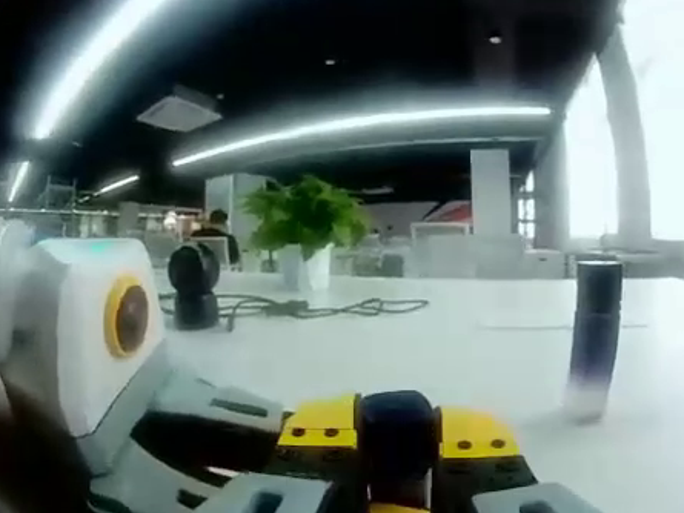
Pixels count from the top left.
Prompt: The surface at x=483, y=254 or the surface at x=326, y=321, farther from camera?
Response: The surface at x=483, y=254.

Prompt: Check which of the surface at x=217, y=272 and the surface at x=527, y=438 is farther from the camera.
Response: The surface at x=217, y=272.

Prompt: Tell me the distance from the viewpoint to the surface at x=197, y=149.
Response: Approximately 4.431 meters.

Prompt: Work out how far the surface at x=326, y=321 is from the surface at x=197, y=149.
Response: Approximately 4.773 meters.

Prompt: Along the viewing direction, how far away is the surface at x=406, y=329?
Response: Approximately 0.494 meters.

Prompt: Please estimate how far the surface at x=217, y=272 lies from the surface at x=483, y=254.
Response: Approximately 1.162 meters.

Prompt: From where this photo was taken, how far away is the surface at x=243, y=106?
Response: Approximately 3.628 meters.

